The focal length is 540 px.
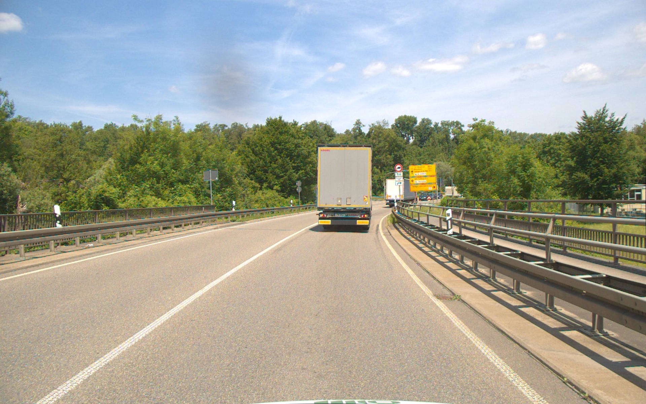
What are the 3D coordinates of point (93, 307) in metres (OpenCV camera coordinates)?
(-3.29, 1.46, 7.62)

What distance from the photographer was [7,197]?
152 ft

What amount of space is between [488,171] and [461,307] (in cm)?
2819

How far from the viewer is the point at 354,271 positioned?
1167cm

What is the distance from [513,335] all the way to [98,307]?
18.2ft

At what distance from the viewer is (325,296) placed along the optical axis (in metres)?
8.70

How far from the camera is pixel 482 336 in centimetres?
603

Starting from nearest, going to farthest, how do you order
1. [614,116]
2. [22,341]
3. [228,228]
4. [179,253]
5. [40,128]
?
[22,341] → [179,253] → [228,228] → [614,116] → [40,128]

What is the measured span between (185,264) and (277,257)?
2.76m

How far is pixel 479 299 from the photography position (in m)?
8.17

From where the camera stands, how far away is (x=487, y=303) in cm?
774

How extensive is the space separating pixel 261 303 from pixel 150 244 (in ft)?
35.1

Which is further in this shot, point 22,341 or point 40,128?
point 40,128

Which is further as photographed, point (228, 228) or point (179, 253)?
point (228, 228)

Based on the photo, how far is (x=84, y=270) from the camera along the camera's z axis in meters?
11.4

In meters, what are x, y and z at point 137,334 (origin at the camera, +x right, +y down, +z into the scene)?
(-2.18, 1.47, 6.20)

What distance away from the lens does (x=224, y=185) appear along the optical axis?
3995cm

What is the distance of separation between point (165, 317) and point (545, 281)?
15.8 feet

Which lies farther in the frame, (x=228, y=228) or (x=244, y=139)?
(x=244, y=139)

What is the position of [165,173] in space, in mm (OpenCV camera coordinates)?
(-10277, -1494, 34321)

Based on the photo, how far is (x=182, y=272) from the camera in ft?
36.6

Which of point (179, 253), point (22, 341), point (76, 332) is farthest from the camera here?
point (179, 253)

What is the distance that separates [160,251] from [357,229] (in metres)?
13.7
